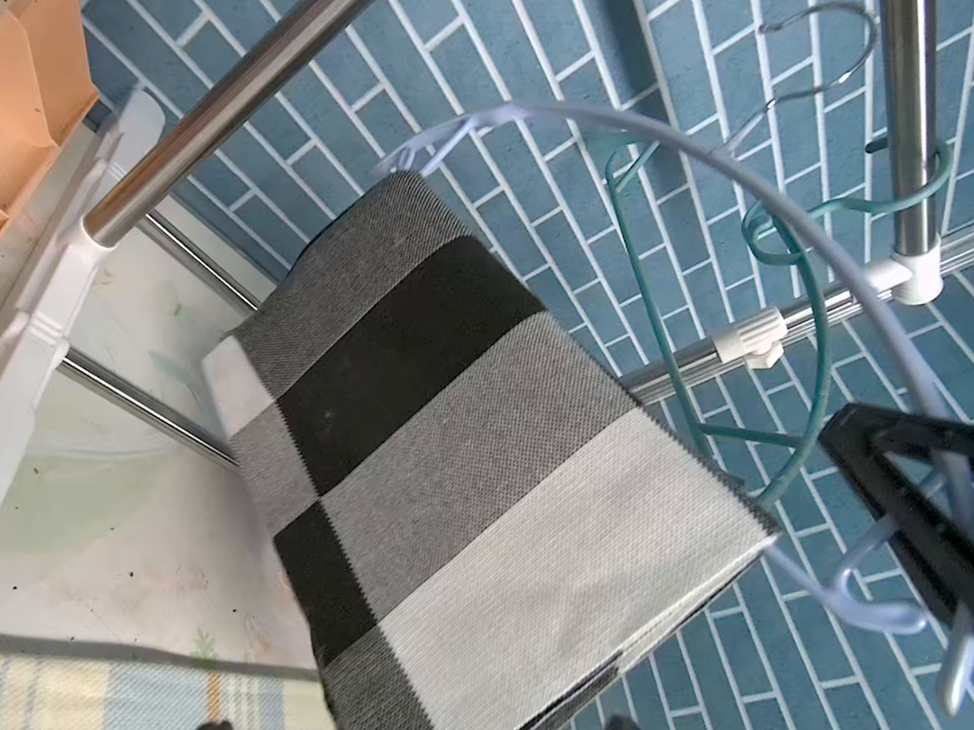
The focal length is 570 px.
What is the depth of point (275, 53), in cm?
28.6
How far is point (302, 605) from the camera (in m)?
0.318
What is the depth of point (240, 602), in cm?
42.4
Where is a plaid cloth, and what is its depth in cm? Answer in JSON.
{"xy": [503, 532], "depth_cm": 29.2}
